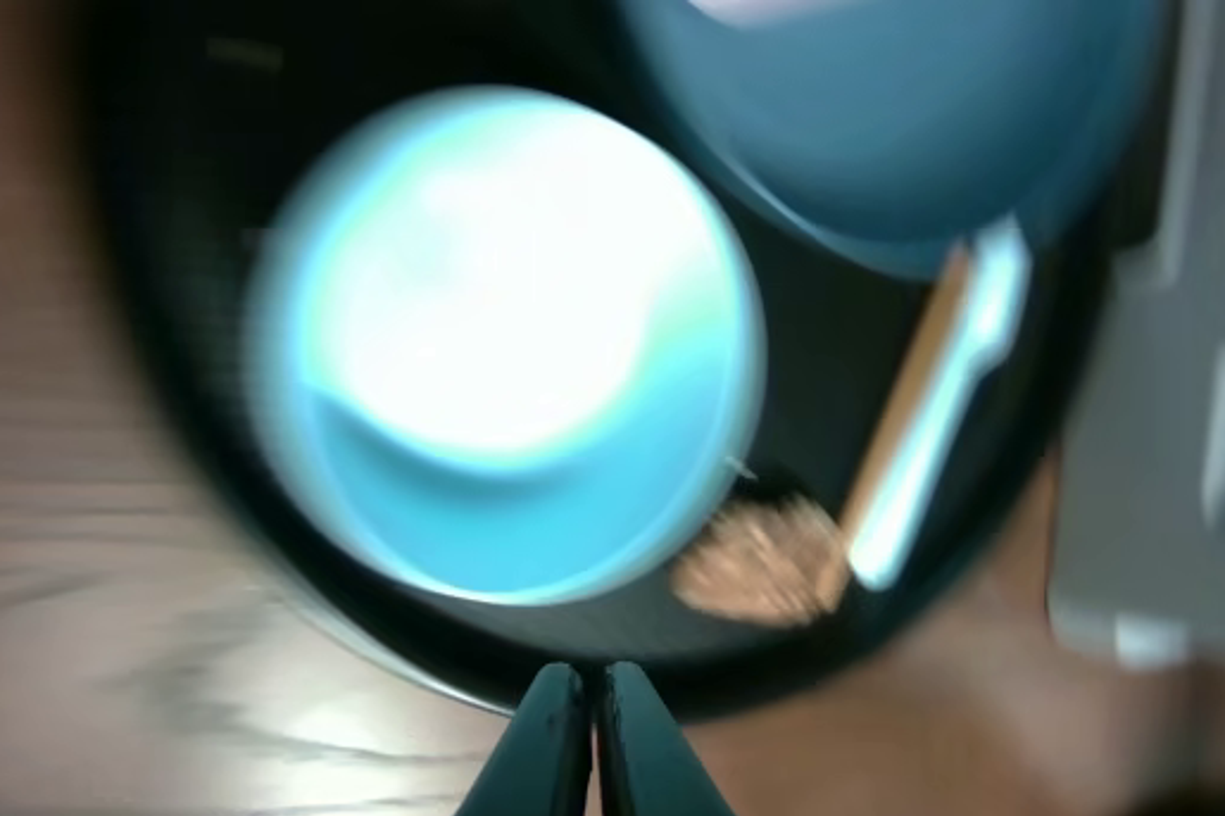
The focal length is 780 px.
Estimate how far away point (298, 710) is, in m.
0.221
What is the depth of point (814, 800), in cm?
31.3
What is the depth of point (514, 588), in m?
0.186
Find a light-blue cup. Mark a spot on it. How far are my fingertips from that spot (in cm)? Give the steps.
Where the fingertips would meet: pixel (585, 704), depth ≈ 9.5 cm
Light-blue cup: pixel (505, 365), depth ≈ 22.7 cm
Ahead = object depth - fingertip depth = 22.7 - 9.5 = 13.2 cm
Right of the fingertips ≈ -2.5 cm
Down from the fingertips ≈ -5.3 cm
Distance = √(ahead² + right² + down²) = √(13.2² + (-2.5)² + (-5.3)²) = 14.4 cm
